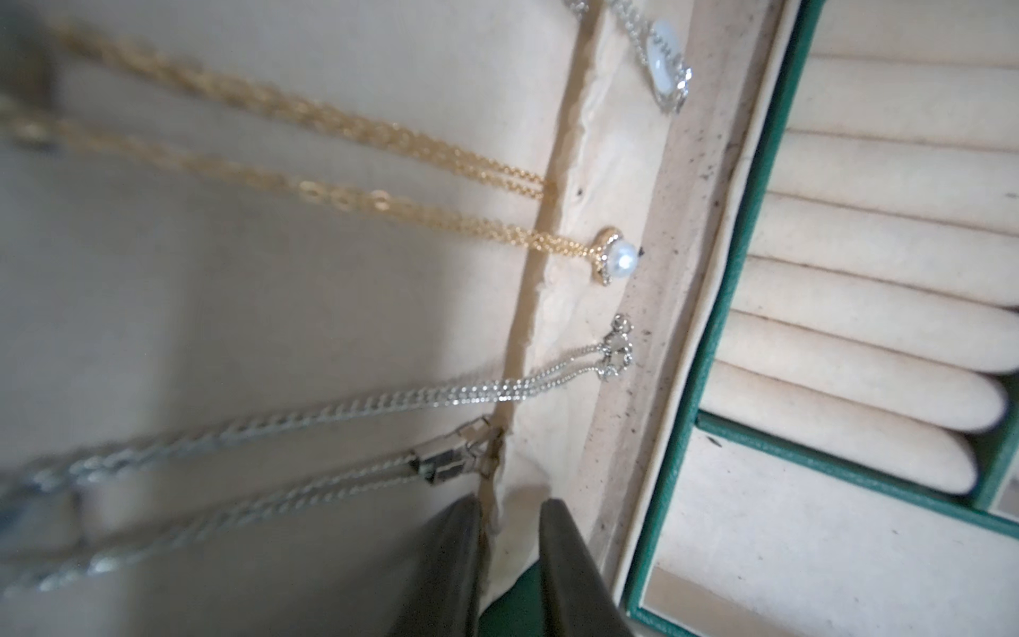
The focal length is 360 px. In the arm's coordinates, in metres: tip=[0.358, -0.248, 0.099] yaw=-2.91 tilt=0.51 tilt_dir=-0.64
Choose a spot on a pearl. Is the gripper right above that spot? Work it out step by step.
Pearl: at (621, 264)
Spot straight below the gripper: (508, 518)
Gap right in the image ≈ 0.026 m
Gap up in the image ≈ 0.064 m
Image right, in the arm's axes = (cos(yaw), sin(yaw)) = (cos(-2.91), sin(-2.91)) = (-0.973, -0.230)
Image up, in the arm's axes = (-sin(yaw), cos(yaw)) = (0.230, -0.973)
Move = gap right × image right + gap up × image up = 0.026 × (-0.973, -0.230) + 0.064 × (0.230, -0.973) = (-0.011, -0.068) m
Goal = tip + move = (0.358, -0.248) + (-0.011, -0.068) = (0.347, -0.316) m
Distance to move = √((-0.011)² + (-0.068)²) = 0.069 m
Lined up (within 0.02 m)? 0.069 ≥ 0.02, so no
